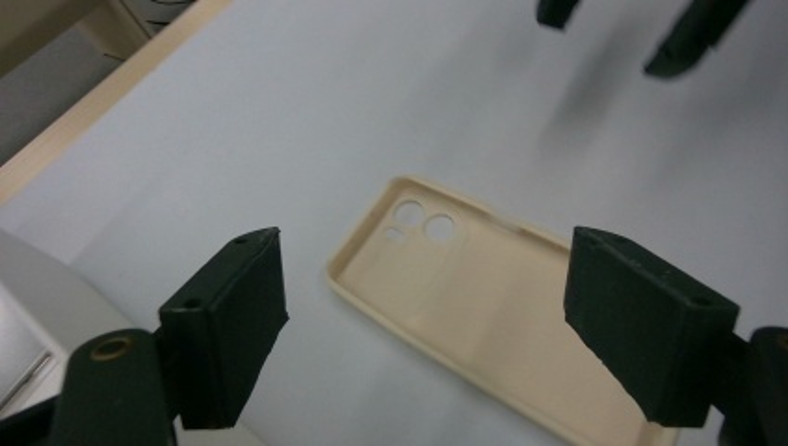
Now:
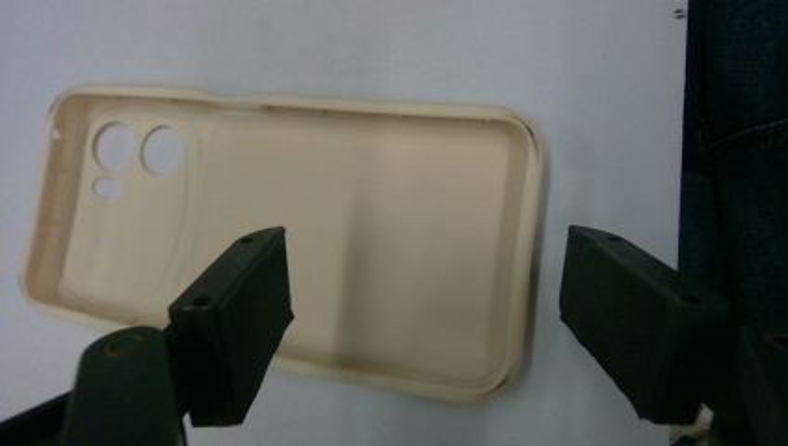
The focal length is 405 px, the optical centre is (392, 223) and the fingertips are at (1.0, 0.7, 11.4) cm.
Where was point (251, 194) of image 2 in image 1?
[490, 278]
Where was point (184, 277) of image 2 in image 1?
[425, 308]
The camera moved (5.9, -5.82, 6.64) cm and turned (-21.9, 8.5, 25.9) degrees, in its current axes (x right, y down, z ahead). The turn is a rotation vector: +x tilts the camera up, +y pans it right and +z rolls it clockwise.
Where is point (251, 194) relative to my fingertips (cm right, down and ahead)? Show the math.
Match in image 1: (490, 278)
Lens distortion: small
Corrected for the turn = (490, 278) rotated by (21.9, -8.5, -25.9) degrees = (411, 90)
Parallax in x = 411 - 251 = 160 px
Pixels from centre = 411 - 392 = 19 px
Depth = (focal length * move right - pixels from centre * move ahead) / parallax = (405 * 5.9 - 19 * 6.64) / 160 = (2389.5 - 126.16) / 160 = 2263.34 / 160 = 14.1 cm
Right of the camera = (x - centre x) * depth / focal length = (251 - 392) * 14.1 / 405 = -4.9 cm
Down from the camera = (y - centre y) * depth / focal length = (194 - 223) * 14.1 / 405 = -1.0 cm
From the fingertips = (right, down, depth) - fingertips = (-4.9, -1.0, 14.1) - (1.0, 0.7, 11.4) = (-5.9, -1.7, 2.7) cm
If I closed now, would that point be between the fingertips? no
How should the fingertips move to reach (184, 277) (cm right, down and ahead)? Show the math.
Match in image 1: (425, 308)
Lens distortion: small
Corrected for the turn = (425, 308) rotated by (21.9, -8.5, -25.9) degrees = (365, 147)
Parallax in x = 365 - 184 = 181 px
Pixels from centre = 365 - 392 = -27 px
Depth = (focal length * move right - pixels from centre * move ahead) / parallax = (405 * 5.9 - (-27) * 6.64) / 181 = (2389.5 - (-179.28)) / 181 = 2568.78 / 181 = 14.2 cm
Right of the camera = (x - centre x) * depth / focal length = (184 - 392) * 14.2 / 405 = -7.3 cm
Down from the camera = (y - centre y) * depth / focal length = (277 - 223) * 14.2 / 405 = 1.9 cm
From the fingertips = (right, down, depth) - fingertips = (-7.3, 1.9, 14.2) - (1.0, 0.7, 11.4) = (-8.3, 1.2, 2.8) cm
If I closed now, would that point be between the fingertips? no
